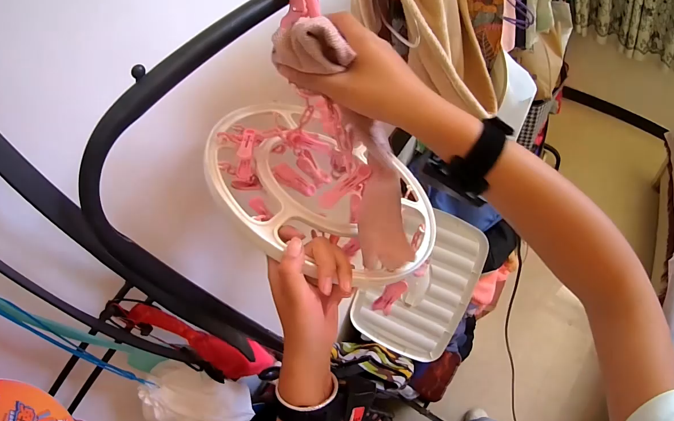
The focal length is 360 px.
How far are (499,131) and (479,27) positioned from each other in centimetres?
34.6

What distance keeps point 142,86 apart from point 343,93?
152 millimetres

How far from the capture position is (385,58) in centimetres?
26.0

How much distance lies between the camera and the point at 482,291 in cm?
112.1

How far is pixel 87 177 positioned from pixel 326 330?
235mm

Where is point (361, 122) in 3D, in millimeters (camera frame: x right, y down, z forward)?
(23, -82, 323)

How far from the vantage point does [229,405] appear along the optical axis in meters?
0.460

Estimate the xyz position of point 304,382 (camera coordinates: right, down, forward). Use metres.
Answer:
(-0.029, 0.161, 0.303)

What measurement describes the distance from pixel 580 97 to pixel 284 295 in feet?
9.799

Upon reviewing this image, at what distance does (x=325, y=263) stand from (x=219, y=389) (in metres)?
0.317

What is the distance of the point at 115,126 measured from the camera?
20.1cm

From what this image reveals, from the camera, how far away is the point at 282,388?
0.313 meters

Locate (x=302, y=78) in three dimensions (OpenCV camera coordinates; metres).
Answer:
(-0.027, -0.107, 0.274)

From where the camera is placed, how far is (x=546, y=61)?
0.934 m

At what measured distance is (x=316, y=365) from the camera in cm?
30.6

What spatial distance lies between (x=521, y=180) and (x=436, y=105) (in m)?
0.081

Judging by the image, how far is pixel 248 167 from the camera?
367 millimetres

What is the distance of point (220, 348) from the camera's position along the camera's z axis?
0.483m
